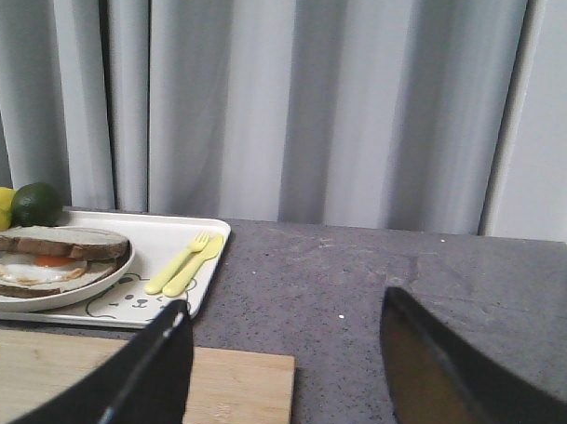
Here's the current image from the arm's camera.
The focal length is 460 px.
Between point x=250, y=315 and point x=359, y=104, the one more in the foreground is point x=250, y=315.
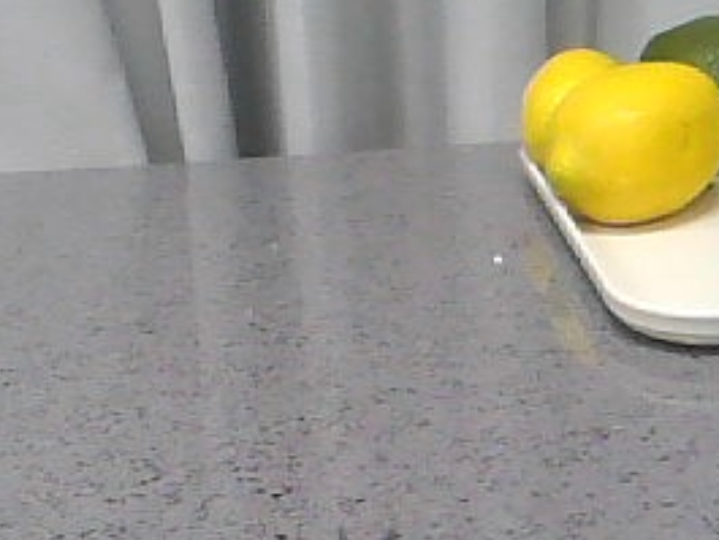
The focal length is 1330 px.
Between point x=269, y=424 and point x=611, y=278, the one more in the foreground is point x=269, y=424.
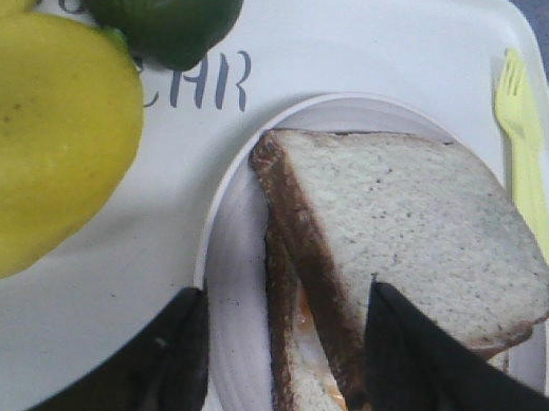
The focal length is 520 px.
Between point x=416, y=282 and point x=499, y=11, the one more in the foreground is point x=416, y=282.
